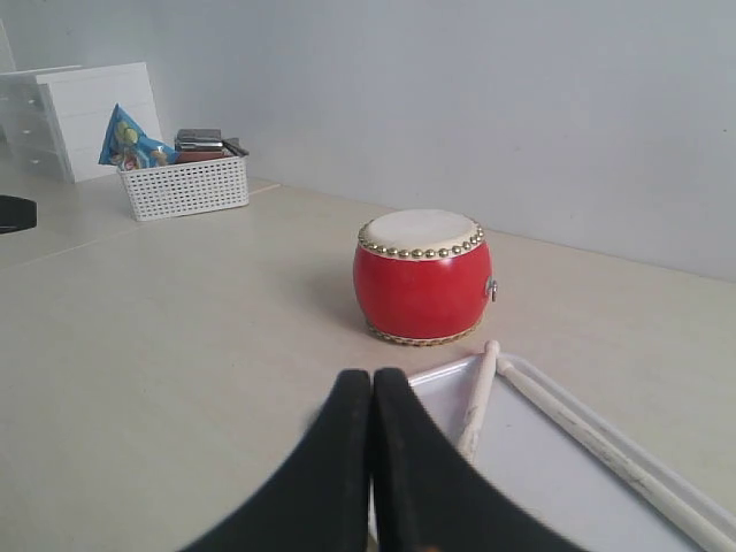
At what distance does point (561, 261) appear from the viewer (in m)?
0.712

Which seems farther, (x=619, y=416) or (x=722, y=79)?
(x=722, y=79)

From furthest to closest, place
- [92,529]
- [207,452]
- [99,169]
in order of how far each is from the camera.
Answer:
[99,169] → [207,452] → [92,529]

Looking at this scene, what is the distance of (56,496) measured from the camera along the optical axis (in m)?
0.407

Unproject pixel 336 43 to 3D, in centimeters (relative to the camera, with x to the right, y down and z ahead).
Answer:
(-4.8, -34.1, 92.3)

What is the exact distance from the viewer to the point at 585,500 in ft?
1.207

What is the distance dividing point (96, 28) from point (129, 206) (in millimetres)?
687

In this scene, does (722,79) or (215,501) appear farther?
(722,79)

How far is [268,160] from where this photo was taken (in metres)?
1.176

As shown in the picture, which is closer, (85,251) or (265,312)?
(265,312)

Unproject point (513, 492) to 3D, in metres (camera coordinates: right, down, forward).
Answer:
(0.097, 0.158, 0.377)

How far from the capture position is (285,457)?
427 millimetres

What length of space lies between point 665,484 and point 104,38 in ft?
5.234

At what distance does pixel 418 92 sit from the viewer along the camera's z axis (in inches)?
33.11

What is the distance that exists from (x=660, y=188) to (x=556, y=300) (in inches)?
7.10

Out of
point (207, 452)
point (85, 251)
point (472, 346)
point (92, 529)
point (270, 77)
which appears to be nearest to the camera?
point (92, 529)

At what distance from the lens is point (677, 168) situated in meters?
0.628

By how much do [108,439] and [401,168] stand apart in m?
0.602

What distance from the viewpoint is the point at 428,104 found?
83.5 cm

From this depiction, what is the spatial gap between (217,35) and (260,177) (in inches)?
11.51

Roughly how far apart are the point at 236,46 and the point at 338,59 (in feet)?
0.939

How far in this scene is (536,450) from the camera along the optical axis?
1.347 feet

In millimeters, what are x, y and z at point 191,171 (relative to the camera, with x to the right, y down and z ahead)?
(-306, -143, 995)
